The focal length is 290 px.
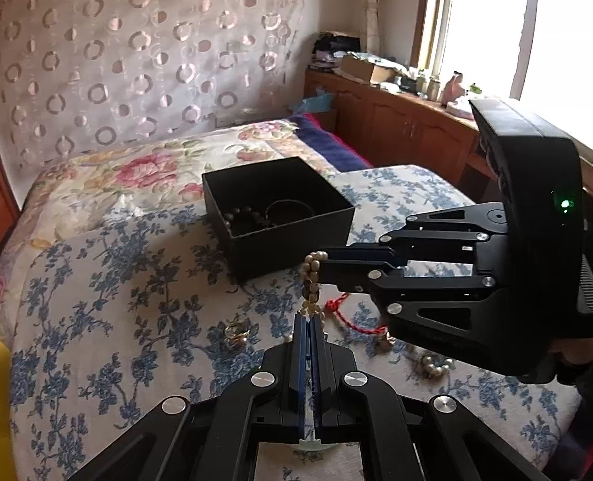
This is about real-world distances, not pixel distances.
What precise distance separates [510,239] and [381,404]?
131 mm

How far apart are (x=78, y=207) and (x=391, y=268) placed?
3.533ft

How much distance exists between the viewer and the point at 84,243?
294 millimetres

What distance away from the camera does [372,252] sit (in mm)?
172

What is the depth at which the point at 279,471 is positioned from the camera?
0.14m

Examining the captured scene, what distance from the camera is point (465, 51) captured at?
1.35 metres

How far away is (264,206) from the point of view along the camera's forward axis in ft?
1.17

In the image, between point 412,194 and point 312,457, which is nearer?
point 312,457

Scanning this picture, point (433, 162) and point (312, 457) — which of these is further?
point (433, 162)

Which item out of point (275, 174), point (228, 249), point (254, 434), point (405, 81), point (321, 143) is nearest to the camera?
point (254, 434)

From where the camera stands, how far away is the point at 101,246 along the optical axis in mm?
292

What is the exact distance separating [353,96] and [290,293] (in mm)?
1825

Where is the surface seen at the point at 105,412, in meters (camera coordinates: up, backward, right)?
(-0.132, -0.155, -0.153)

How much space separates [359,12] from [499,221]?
7.874 ft

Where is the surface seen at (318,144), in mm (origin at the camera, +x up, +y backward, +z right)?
(453, -1291, 102)

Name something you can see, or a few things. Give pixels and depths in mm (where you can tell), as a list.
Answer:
- bed (132,271): 269 mm
- bright window (526,30)
- circle-patterned sheer curtain (146,53): 1404 mm
- pearl strand (312,282)

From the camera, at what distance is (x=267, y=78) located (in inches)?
76.29

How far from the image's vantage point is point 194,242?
30.9 cm
